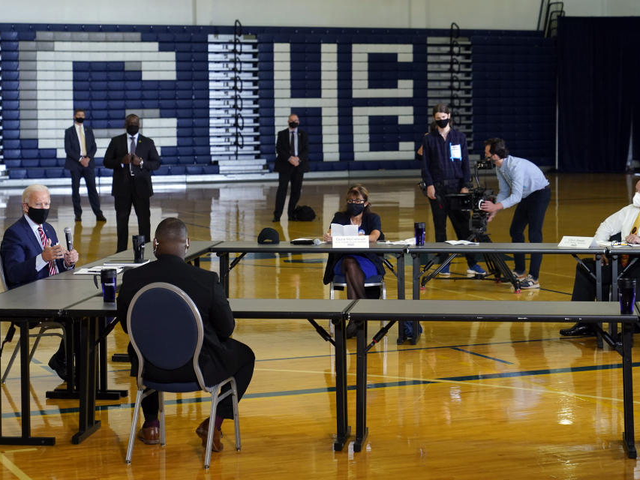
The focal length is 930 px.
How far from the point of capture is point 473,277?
8.90 meters

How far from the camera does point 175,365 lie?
3914 mm

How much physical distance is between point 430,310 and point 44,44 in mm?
17470

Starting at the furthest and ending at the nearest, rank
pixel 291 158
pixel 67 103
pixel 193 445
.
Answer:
pixel 67 103
pixel 291 158
pixel 193 445

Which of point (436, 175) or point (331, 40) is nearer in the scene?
point (436, 175)

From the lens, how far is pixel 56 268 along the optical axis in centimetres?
571

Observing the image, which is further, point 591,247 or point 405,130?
point 405,130

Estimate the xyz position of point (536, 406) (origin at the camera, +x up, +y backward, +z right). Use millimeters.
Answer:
(-863, -4825, 1122)

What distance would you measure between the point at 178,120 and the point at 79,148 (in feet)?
21.5

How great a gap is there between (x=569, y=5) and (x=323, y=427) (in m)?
20.7

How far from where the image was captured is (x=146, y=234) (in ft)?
34.1

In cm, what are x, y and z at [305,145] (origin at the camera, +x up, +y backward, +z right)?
(146, -1436, -22)

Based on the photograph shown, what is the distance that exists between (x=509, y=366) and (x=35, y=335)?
2.82 metres

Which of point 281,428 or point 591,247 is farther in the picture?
point 591,247

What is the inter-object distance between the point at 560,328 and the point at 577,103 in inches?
666

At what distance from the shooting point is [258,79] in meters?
21.1

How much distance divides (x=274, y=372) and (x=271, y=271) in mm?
3737

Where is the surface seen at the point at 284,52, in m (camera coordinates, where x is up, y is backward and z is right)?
(4.26, -21.12, -0.80)

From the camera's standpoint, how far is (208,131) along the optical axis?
2098 centimetres

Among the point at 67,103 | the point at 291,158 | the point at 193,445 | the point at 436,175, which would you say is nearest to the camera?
the point at 193,445

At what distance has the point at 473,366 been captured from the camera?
5.67m

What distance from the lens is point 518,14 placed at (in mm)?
22671

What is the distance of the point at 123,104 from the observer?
2034 centimetres
